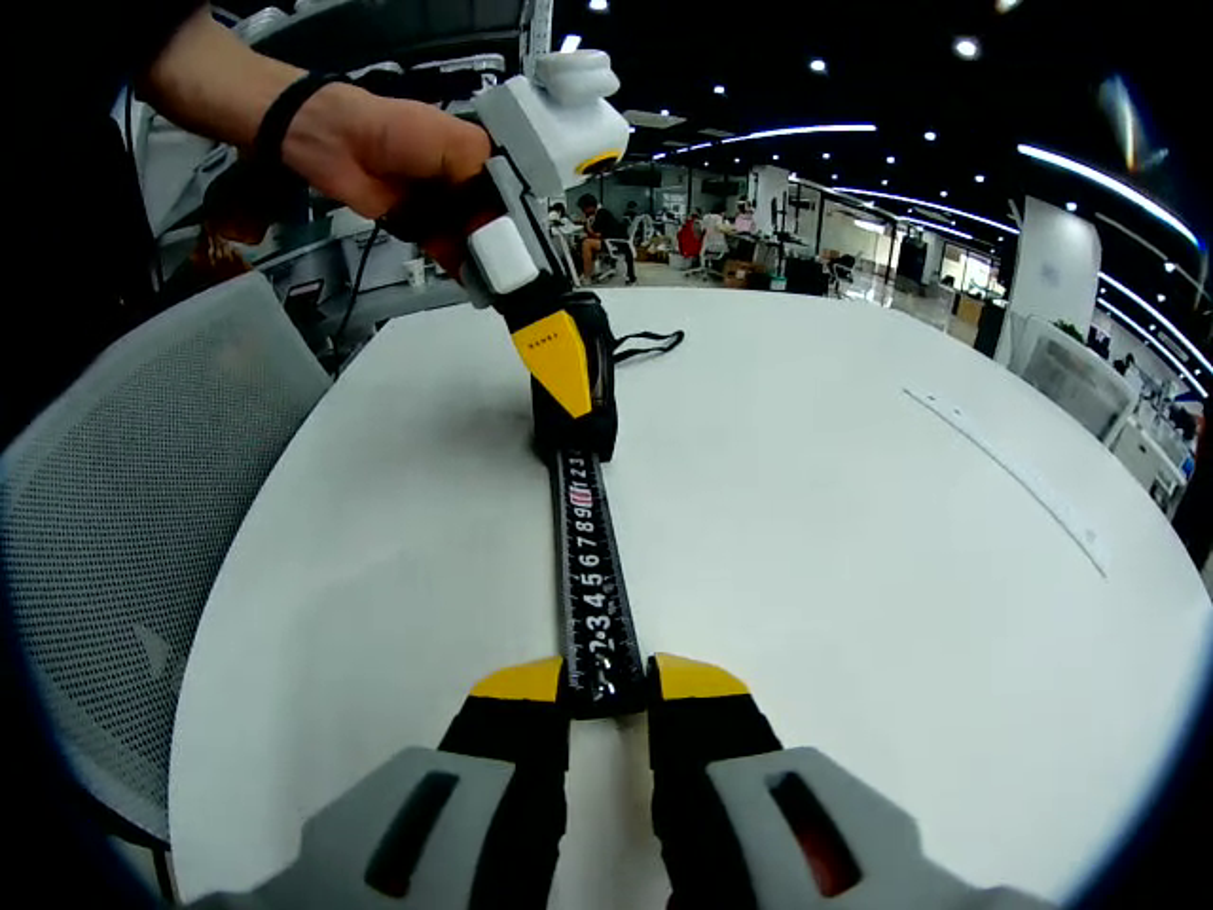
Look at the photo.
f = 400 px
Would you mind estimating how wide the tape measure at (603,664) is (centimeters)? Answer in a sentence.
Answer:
I'd put it at 2.3 centimetres.
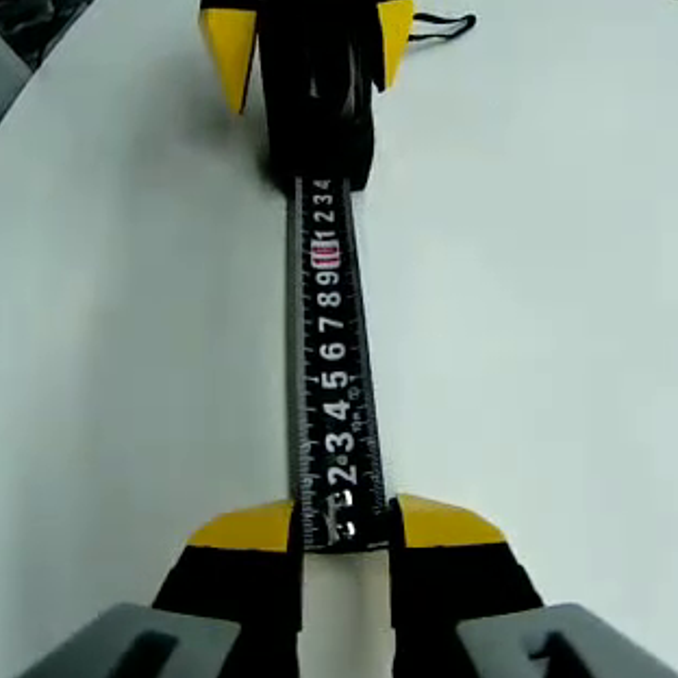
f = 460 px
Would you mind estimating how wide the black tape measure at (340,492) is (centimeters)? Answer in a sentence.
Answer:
I'd put it at 2.4 centimetres.
